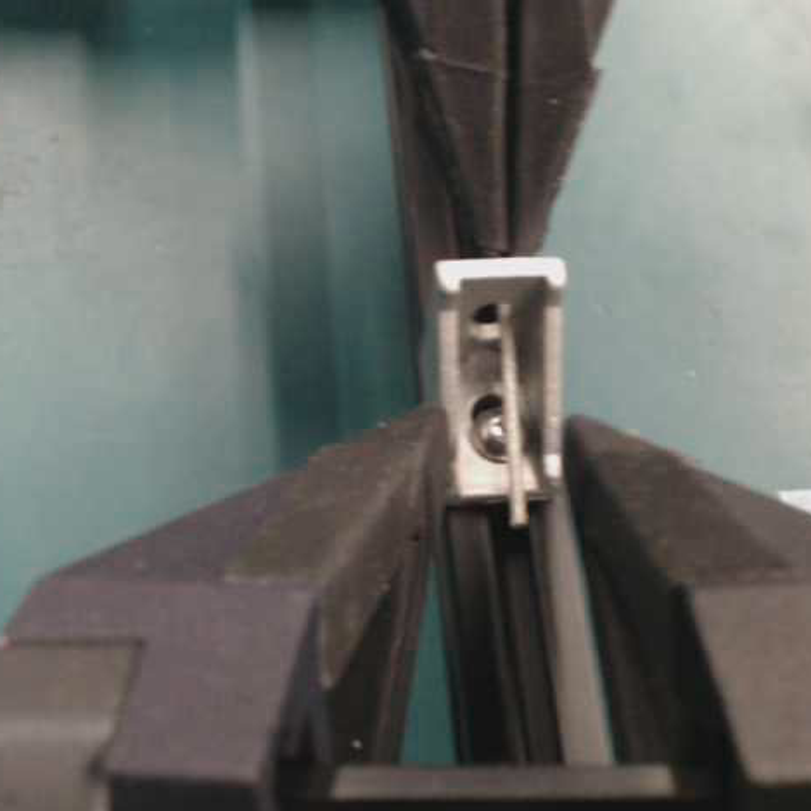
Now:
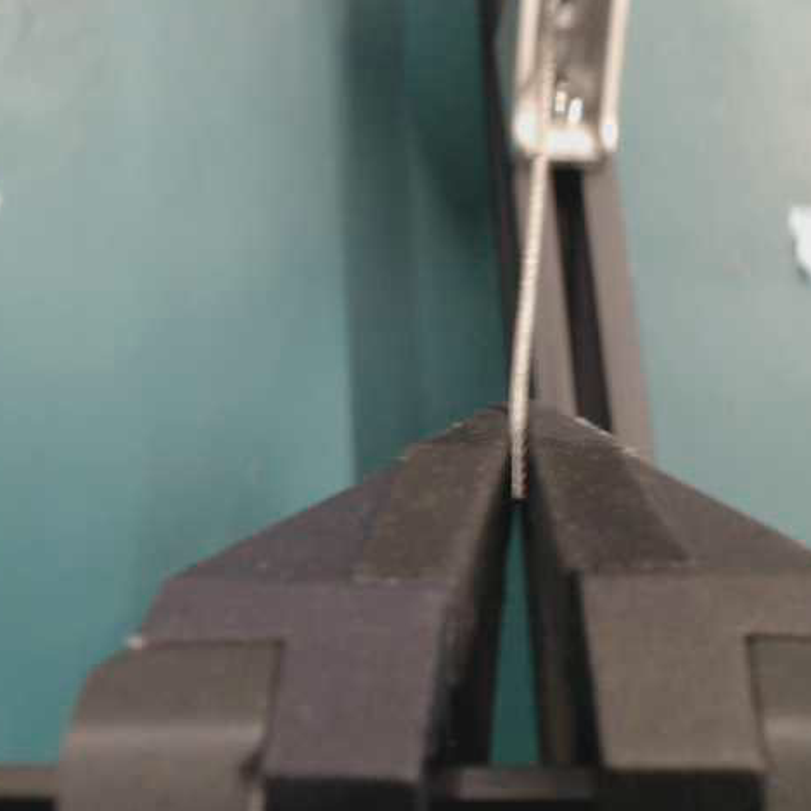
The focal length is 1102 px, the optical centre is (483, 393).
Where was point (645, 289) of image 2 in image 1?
hidden
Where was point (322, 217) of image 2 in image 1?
hidden
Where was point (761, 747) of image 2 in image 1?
on the gripper
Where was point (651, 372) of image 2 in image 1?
hidden
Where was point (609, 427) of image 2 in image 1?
moved
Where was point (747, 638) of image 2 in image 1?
on the gripper
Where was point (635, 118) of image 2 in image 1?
[595, 397]
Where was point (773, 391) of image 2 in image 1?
hidden
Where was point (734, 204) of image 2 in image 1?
hidden
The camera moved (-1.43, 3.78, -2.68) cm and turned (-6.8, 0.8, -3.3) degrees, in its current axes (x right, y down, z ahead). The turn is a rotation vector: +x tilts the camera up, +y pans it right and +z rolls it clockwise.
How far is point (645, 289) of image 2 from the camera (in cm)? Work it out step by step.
In image 1: hidden, so can't triangulate
Depth by eye ≈ 23.4 cm
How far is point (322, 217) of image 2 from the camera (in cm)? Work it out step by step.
In image 1: hidden, so can't triangulate
Depth by eye ≈ 22.6 cm
